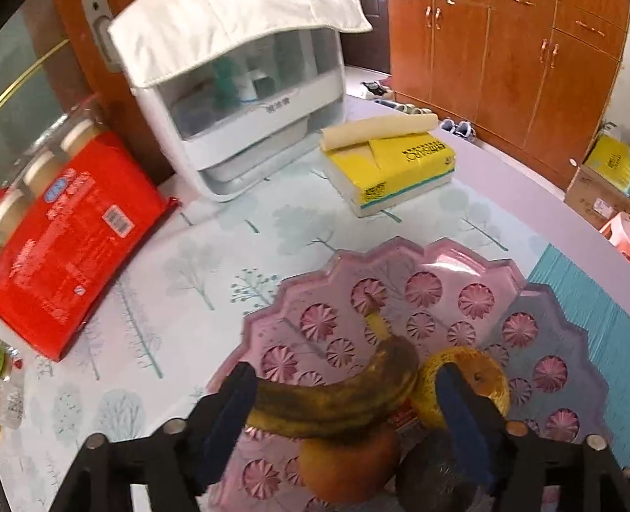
Less than 90 cm between the lens and the spot at (458, 124)? (Y/N) -> N
closer to camera: the spot at (341, 435) or the spot at (513, 129)? -> The spot at (341, 435)
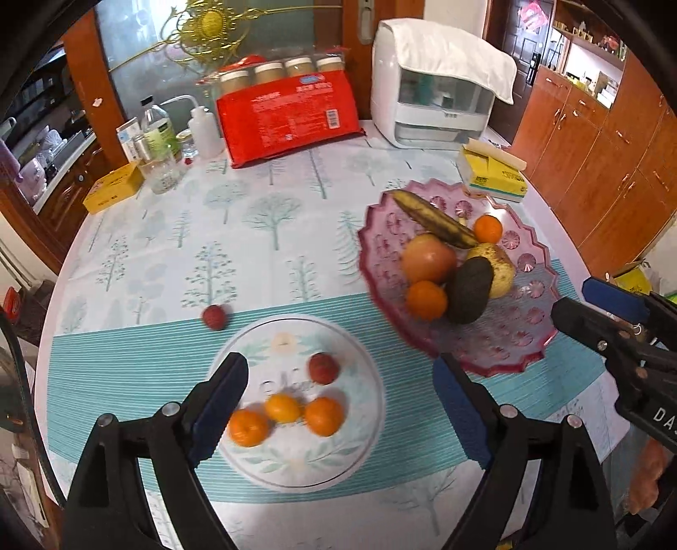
Less than 30 cm between the lens and the spot at (400, 485)? (Y/N) -> Y
closer to camera: the spot at (243, 293) or the spot at (184, 375)? -> The spot at (184, 375)
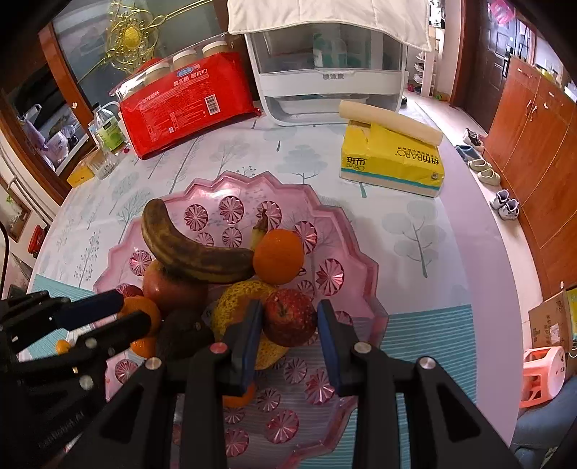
Less than 70 cm between the lens and the spot at (285, 166)? (Y/N) -> Y
closer to camera: the spot at (283, 401) or the spot at (264, 326)? -> The spot at (264, 326)
